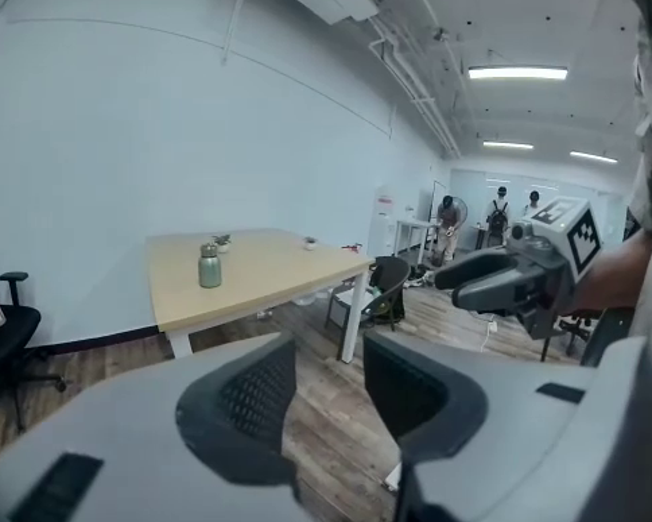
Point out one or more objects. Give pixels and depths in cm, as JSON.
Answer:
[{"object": "light wooden table", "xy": [272, 286], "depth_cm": 78.0}, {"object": "travel cup", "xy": [210, 267], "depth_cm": 67.6}]

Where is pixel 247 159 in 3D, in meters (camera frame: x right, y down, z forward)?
(-0.709, -0.877, 1.592)

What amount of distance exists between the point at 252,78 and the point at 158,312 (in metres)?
1.98

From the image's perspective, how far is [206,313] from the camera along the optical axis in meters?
0.57

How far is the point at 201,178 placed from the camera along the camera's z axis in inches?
54.19

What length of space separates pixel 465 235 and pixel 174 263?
708.7 centimetres

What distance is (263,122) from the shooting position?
5.170 ft

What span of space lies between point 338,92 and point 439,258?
389.2 centimetres

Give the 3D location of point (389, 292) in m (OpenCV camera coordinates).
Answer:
(0.430, 0.216, 1.349)

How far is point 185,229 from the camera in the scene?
1394mm

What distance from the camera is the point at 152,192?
3.796ft

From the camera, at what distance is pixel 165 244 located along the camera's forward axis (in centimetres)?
106.5

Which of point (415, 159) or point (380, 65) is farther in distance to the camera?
point (415, 159)

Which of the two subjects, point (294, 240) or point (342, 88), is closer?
point (294, 240)

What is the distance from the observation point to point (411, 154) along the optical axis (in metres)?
4.03

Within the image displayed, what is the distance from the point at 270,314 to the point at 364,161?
2.49 m

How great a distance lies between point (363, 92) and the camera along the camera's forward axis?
7.882ft

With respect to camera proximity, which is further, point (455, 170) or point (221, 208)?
point (455, 170)
